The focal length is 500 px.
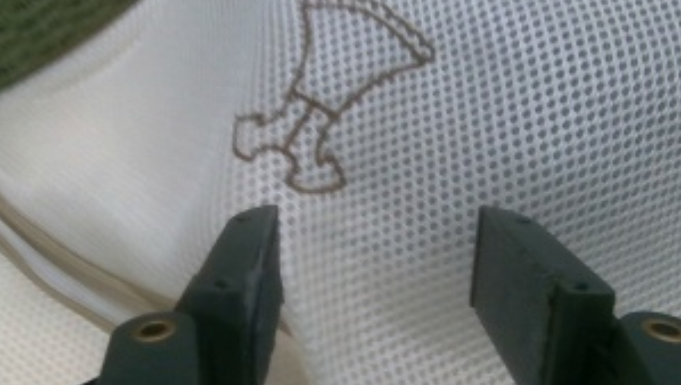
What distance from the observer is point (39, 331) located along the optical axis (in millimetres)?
191

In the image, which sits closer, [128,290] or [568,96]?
[568,96]

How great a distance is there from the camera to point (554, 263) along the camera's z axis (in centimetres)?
8.0

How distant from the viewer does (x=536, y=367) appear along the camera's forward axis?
0.253 feet

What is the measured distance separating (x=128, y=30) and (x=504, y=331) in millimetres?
274

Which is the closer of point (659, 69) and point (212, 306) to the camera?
point (212, 306)

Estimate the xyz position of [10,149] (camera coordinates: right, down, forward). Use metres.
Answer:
(-0.159, -0.021, 0.235)

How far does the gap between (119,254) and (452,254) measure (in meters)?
0.146

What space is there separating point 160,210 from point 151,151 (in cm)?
3.8

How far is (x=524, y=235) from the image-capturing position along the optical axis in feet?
0.297

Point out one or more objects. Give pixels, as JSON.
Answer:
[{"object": "mesh", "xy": [588, 85]}, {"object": "emblem", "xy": [329, 89]}]

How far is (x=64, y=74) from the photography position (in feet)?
0.895

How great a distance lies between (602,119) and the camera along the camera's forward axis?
0.386 ft

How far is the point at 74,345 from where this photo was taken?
7.45 inches

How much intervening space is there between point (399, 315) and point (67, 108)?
21.7 cm

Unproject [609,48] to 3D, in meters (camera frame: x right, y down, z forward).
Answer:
(0.063, -0.034, 0.118)

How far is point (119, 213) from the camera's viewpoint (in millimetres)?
213

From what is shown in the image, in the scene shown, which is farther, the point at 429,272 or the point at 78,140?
the point at 78,140
